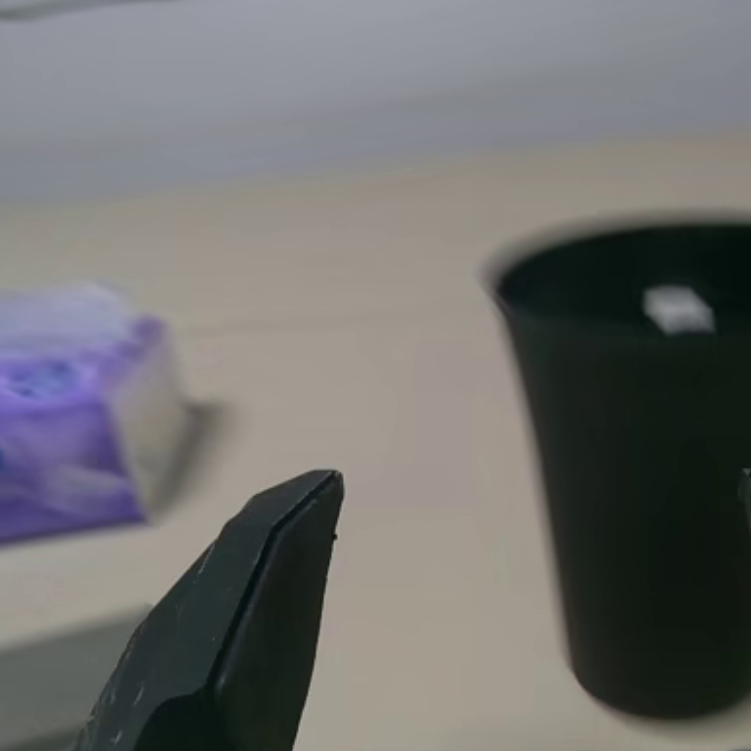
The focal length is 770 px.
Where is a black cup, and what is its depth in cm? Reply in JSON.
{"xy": [673, 344], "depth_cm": 13.7}
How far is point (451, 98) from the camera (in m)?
1.076
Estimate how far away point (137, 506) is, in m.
0.314
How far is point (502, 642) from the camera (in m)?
0.239
